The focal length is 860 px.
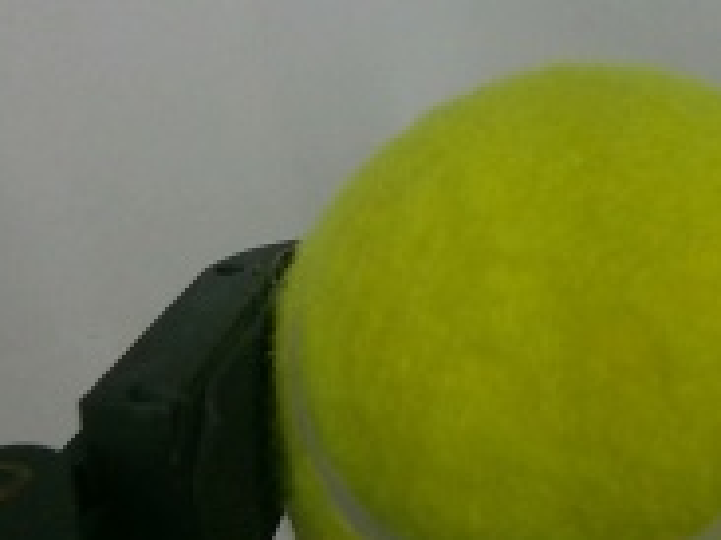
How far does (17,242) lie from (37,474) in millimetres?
120

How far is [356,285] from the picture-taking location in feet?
0.25

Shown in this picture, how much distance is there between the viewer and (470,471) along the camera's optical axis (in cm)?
6.8

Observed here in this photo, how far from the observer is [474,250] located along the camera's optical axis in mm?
72

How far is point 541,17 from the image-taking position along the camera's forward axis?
18.5 centimetres

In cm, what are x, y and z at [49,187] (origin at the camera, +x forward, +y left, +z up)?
(18.2, 6.0, 1.6)

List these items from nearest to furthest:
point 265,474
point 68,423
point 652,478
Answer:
point 652,478 < point 265,474 < point 68,423

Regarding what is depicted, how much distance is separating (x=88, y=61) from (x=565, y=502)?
0.492 feet

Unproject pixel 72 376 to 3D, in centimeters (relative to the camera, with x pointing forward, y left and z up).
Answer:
(18.0, 5.5, -2.1)

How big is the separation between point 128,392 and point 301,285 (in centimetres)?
1.9

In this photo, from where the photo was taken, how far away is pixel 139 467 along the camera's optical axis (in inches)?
2.76

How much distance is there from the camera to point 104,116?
183 mm

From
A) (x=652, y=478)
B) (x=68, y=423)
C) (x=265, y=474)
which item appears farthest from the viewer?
(x=68, y=423)

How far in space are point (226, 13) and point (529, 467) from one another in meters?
0.14

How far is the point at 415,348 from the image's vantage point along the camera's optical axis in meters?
0.07

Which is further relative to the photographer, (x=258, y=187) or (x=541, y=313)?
(x=258, y=187)

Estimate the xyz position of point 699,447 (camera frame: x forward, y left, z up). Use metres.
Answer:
(0.063, -0.026, -0.014)

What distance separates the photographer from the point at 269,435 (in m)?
0.09

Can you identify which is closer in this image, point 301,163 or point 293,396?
point 293,396

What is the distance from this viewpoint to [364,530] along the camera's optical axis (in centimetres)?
7.2

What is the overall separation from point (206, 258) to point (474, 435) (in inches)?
4.76

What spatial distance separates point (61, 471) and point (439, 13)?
0.14 metres
